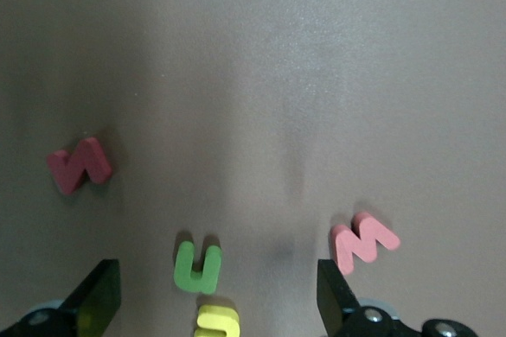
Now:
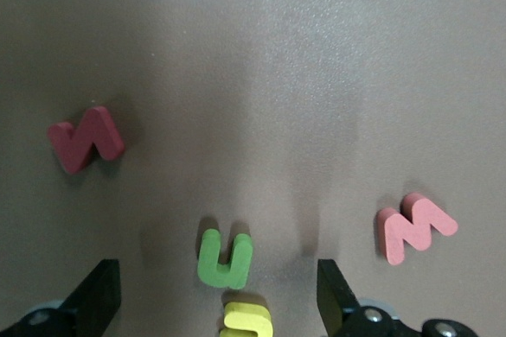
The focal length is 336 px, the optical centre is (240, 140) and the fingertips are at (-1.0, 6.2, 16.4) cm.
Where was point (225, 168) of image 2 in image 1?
[199, 189]
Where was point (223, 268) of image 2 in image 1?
[196, 275]
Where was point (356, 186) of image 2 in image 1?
[313, 205]
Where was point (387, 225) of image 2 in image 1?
[338, 239]
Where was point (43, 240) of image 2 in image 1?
[41, 251]
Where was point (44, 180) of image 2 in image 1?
[43, 199]
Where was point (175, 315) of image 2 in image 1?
[155, 316]
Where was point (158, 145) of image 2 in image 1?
[141, 170]
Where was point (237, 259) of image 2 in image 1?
[208, 268]
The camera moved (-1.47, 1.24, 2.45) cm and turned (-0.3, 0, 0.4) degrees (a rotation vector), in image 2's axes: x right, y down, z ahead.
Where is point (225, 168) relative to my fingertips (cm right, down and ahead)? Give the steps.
Same point in image 1: (199, 189)
Lens distortion: small
With the camera's turn undone = (199, 189) rotated by (0.3, 0, -0.4) degrees = (199, 187)
Shift in x = 199 − 225 = -26 px
Pixels from centre = 199 − 240 = -41 px
Depth = (focal length × move right − pixels from centre × move ahead) / shift = (336 × (-1.47) − (-41) × 2.45) / (-26) = (-493.92 − (-100.45)) / (-26) = -393.47 / (-26) = 15.1 cm
Right of the camera = (x − centre x) × depth / focal length = (225 − 240) × 15.1 / 336 = -0.7 cm
Down from the camera = (y − centre y) × depth / focal length = (168 − 140) × 15.1 / 336 = 1.3 cm
Offset = (right, down, depth) − fingertips = (-0.7, 1.3, 15.1) − (-1.0, 6.2, 16.4) = (0.3, -4.9, -1.3) cm
Is that point where the fingertips would close? no
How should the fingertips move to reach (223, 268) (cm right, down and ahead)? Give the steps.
Same point in image 1: (196, 275)
Lens distortion: small
With the camera's turn undone = (196, 275) rotated by (0.3, 0, -0.4) degrees = (197, 273)
Shift in x = 197 − 223 = -26 px
Pixels from centre = 197 − 240 = -43 px
Depth = (focal length × move right − pixels from centre × move ahead) / shift = (336 × (-1.47) − (-43) × 2.45) / (-26) = (-493.92 − (-105.35)) / (-26) = -388.57 / (-26) = 14.9 cm
Right of the camera = (x − centre x) × depth / focal length = (223 − 240) × 14.9 / 336 = -0.8 cm
Down from the camera = (y − centre y) × depth / focal length = (268 − 140) × 14.9 / 336 = 5.7 cm
Offset = (right, down, depth) − fingertips = (-0.8, 5.7, 14.9) − (-1.0, 6.2, 16.4) = (0.2, -0.5, -1.5) cm
Is that point where the fingertips would close? yes
